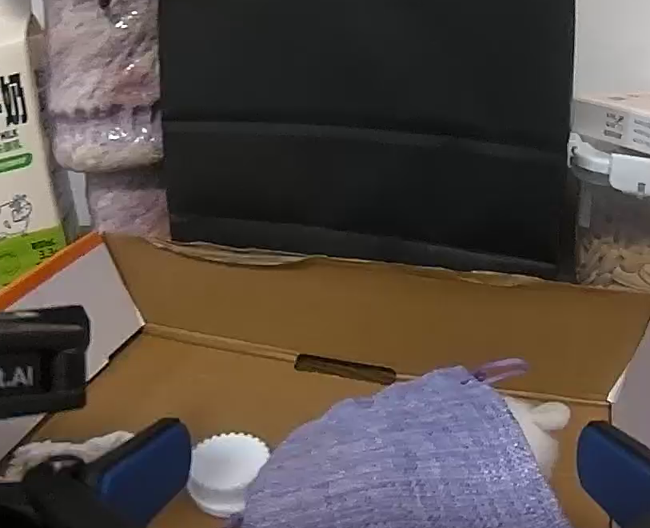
What is the range offset of the point at (145, 204) behind the point at (327, 378) in centimeters? Round it. Number only.
Answer:
11
At what distance from the camera does the point at (49, 238) appear in centimeters? Round it. Number only.
Answer:
45
I'm trying to tell which is farther from the camera, the point at (81, 202) or the point at (415, 507).
Answer:
point at (81, 202)
Tell me the distance from the viewpoint to the point at (389, 305). [centimeters] Round it. Number only.
Answer:
31
Tell me the distance from the viewpoint to the point at (403, 413). [centimeters] Round it. Number only.
Answer:
22
